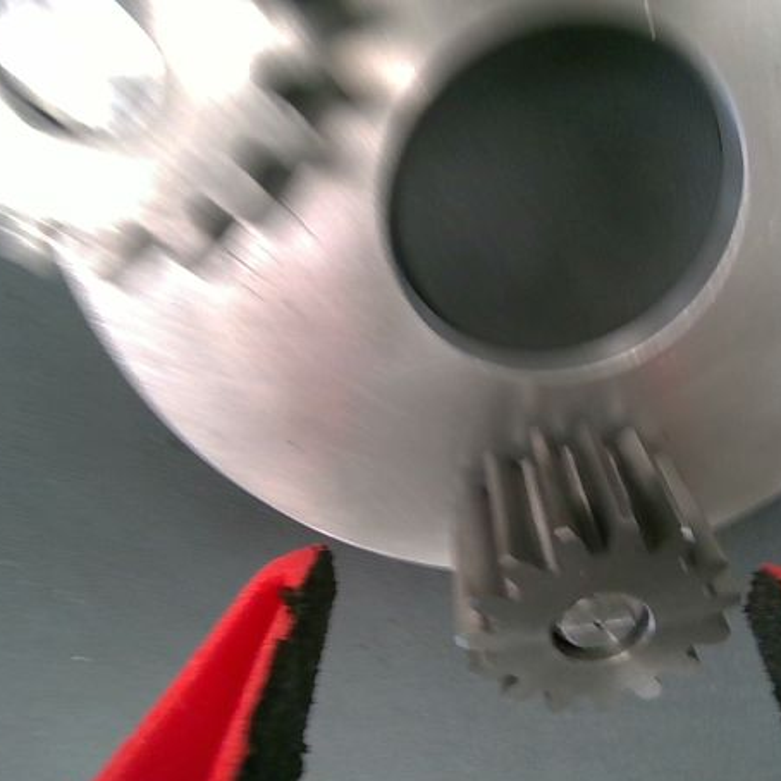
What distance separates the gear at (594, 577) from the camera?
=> 9.1 cm
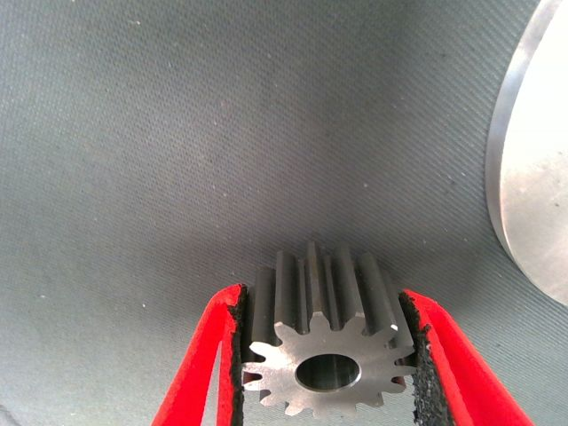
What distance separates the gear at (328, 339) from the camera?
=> 7.4 cm
